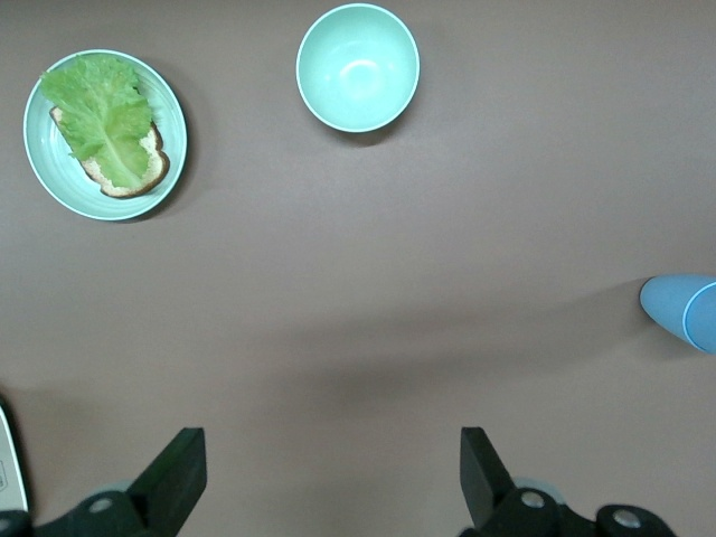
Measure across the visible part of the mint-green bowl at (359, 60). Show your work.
Real size ≈ 13.3 cm
Edge pixels: (297, 67), (418, 67)
Apparent size = 418 - 297 = 121 px
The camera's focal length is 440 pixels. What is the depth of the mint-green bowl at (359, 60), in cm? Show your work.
Distance = focal length · real size / apparent size = 440 · 13.3 / 121 = 48.4 cm
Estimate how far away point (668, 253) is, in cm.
53.0
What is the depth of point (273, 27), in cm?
51.4
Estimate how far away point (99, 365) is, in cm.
57.6
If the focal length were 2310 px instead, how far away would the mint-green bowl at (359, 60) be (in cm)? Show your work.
Distance = focal length · real size / apparent size = 2310 · 13.3 / 121 = 253.9 cm
